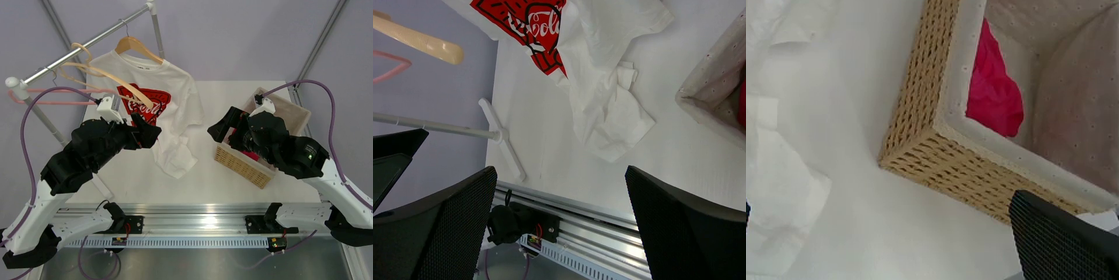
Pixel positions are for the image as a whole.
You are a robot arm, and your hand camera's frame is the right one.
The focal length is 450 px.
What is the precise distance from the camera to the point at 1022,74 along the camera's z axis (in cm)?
80.5

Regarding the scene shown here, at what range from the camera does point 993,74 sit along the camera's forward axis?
0.68 metres

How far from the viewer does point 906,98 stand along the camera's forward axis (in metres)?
0.61

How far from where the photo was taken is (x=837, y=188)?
54.7 cm

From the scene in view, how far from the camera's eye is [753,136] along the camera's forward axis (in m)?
0.48

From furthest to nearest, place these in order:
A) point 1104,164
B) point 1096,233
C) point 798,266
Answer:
point 1104,164, point 798,266, point 1096,233

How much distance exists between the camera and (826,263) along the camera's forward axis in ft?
1.66

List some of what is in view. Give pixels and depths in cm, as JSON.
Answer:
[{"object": "red cloth", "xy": [992, 90], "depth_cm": 64.6}]

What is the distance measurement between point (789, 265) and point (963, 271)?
0.24m

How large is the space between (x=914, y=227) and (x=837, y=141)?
0.497 ft

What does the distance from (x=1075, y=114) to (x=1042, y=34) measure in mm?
187

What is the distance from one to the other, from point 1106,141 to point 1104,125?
27mm

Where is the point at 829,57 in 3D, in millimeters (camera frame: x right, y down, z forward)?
(-142, -114, 607)

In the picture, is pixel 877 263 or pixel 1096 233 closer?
pixel 1096 233

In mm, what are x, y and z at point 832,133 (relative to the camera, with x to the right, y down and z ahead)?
(-129, -7, 569)

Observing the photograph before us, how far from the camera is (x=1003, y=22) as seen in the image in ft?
2.60

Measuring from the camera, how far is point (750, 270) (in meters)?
0.45

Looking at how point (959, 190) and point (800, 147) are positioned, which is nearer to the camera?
point (800, 147)
